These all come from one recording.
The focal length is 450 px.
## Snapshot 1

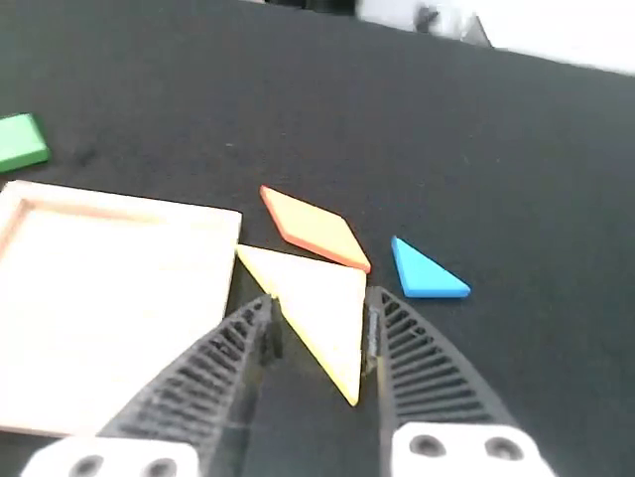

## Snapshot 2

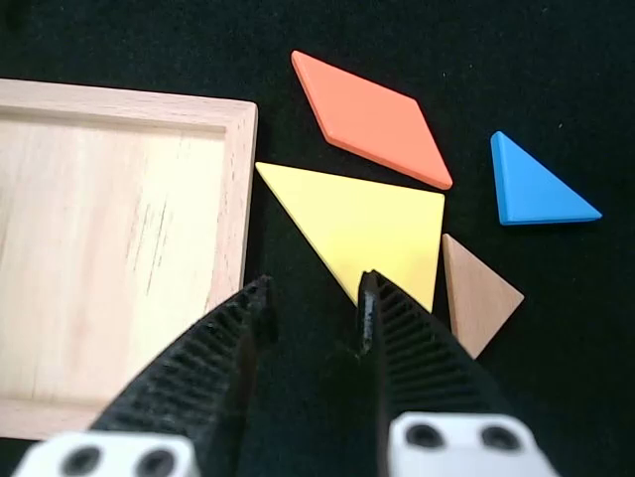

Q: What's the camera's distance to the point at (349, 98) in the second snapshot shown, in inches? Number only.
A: 6.6
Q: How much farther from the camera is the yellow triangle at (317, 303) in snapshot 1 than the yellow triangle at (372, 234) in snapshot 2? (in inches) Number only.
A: 2.5
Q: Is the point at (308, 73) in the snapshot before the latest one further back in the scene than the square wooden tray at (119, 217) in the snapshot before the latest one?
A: yes
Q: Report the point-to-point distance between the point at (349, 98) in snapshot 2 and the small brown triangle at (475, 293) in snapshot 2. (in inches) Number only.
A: 3.3
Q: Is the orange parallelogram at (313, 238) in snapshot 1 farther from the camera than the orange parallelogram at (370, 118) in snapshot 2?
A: yes
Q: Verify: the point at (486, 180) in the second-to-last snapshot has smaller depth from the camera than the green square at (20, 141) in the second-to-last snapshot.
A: no
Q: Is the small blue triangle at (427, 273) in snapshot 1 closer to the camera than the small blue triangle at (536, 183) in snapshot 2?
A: no
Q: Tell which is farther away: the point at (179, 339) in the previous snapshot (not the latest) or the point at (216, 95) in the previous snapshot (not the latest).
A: point at (216, 95) in the previous snapshot (not the latest)
